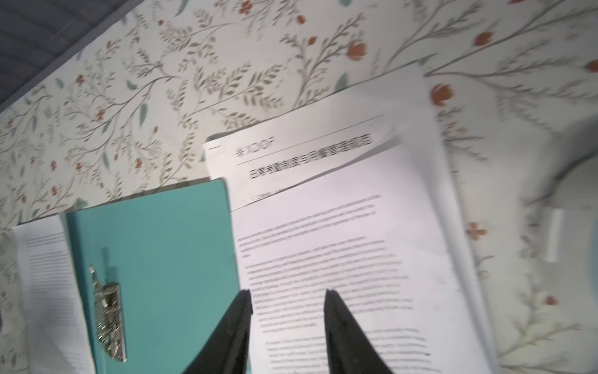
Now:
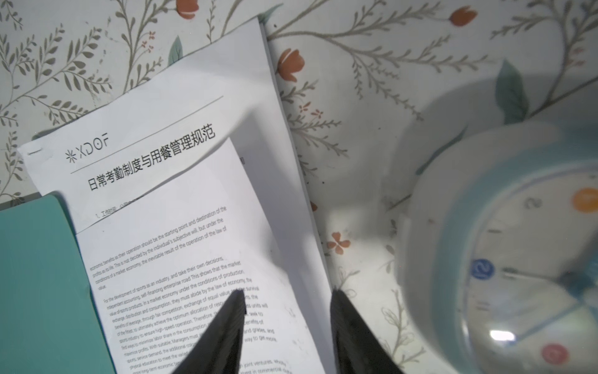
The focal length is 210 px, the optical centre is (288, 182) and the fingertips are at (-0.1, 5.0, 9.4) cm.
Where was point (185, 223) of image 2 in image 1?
[334, 207]
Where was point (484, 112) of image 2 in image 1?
out of view
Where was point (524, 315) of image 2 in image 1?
out of view
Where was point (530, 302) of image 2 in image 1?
out of view
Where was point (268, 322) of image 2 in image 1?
[406, 292]
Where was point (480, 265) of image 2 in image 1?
out of view
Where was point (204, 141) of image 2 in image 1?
[360, 146]
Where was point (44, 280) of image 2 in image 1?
[194, 247]
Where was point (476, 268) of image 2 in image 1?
out of view
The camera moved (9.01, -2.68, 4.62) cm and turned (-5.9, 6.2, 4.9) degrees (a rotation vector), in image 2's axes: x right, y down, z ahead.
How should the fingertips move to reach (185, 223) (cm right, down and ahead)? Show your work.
Same point in image 1: (334, 207)
Lens distortion: small
Without the rotation = (334, 207) rotated by (5.9, -6.2, -4.9) degrees = (311, 182)
Disparity in x = 311 − 185 = 126 px
Pixels from centre = 311 − 288 = 23 px
Depth = (focal length × move right − pixels from centre × move ahead) ÷ disparity = (210 × 9.01 − 23 × 4.62) ÷ 126 = (1892.1 − 106.26) ÷ 126 = 1785.84 ÷ 126 = 14.2 cm
Right of the camera ≈ -6.9 cm
Down from the camera ≈ 2.6 cm
Offset = (right, down, depth) − fingertips = (-6.9, 2.6, 14.2) − (-0.1, 5.0, 9.4) = (-6.8, -2.4, 4.8) cm
Between the fingers? no
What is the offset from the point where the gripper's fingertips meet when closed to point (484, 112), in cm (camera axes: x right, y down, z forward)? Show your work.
Same point in image 1: out of view, so can't triangulate
Depth ≈ 9.6 cm
Right of the camera ≈ 9.0 cm
Down from the camera ≈ -3.0 cm
Offset = (right, down, depth) − fingertips = (9.0, -3.0, 9.6) − (-0.1, 5.0, 9.4) = (9.1, -8.0, 0.2) cm
Between the fingers? no
